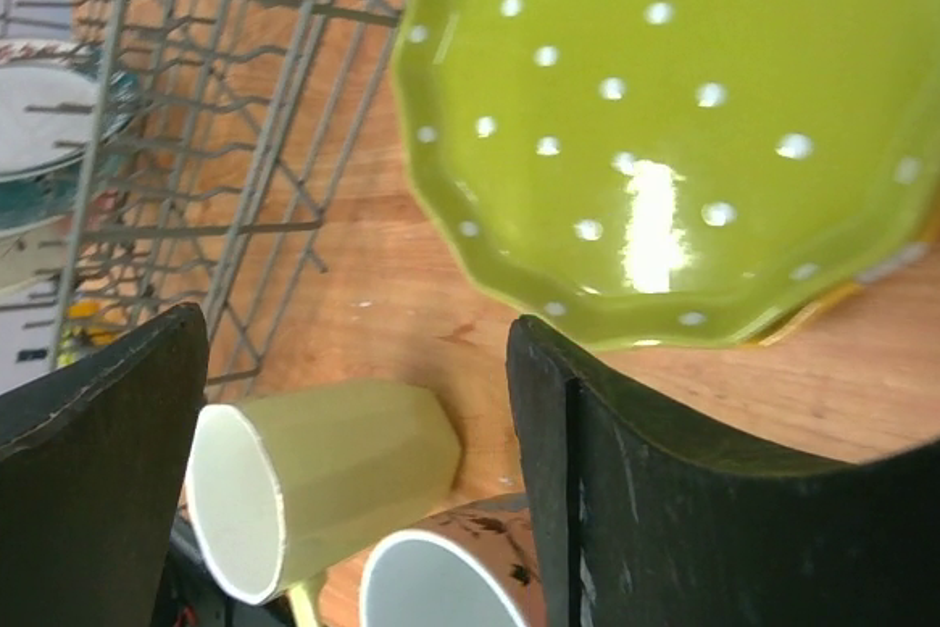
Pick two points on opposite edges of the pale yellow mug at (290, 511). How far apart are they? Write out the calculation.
Physical span ≈ 12.1 cm
Endpoints: (193, 528), (450, 484)
Span in pixels = √((450 − 193)² + (528 − 484)²) = 261 px
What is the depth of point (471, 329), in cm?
33.4
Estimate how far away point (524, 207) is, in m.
0.271
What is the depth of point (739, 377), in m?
0.239
